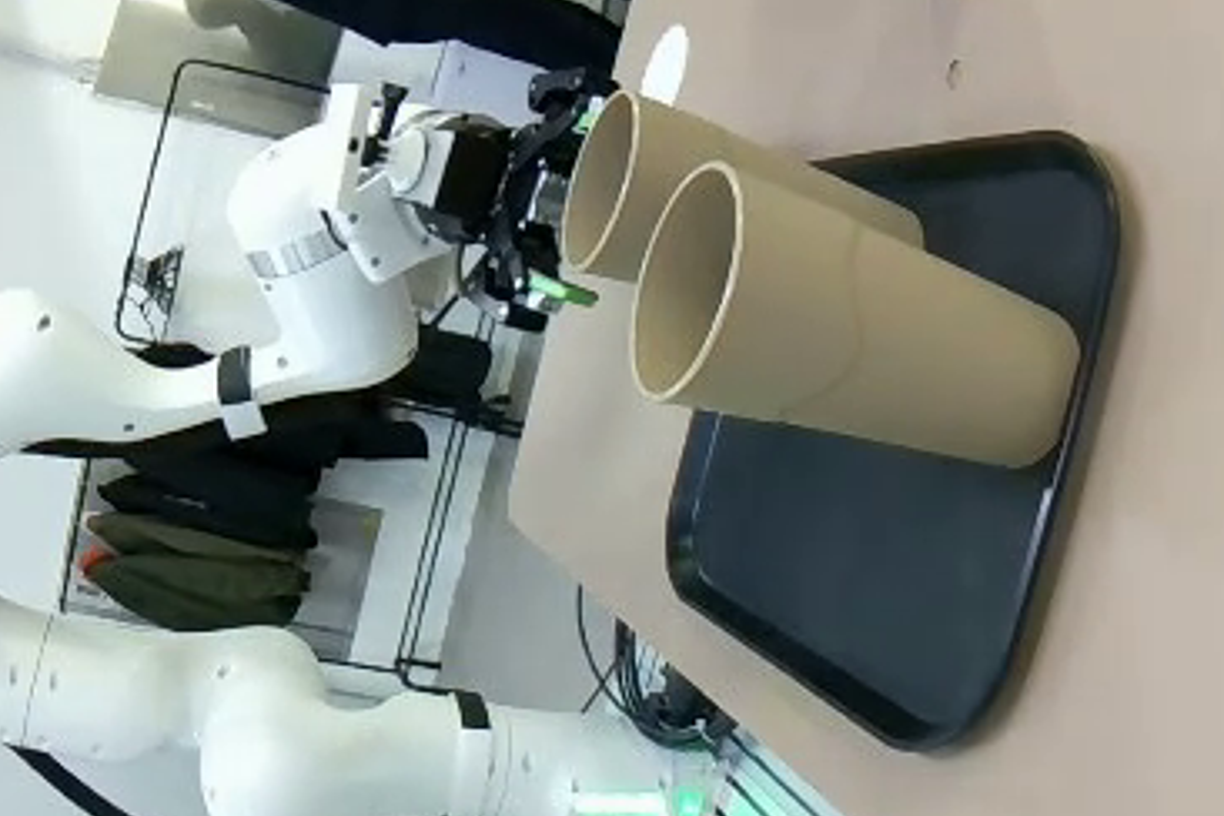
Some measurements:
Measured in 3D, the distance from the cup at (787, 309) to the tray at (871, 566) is 206mm.
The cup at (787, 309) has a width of 74mm.
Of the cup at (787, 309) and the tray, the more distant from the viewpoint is the tray.
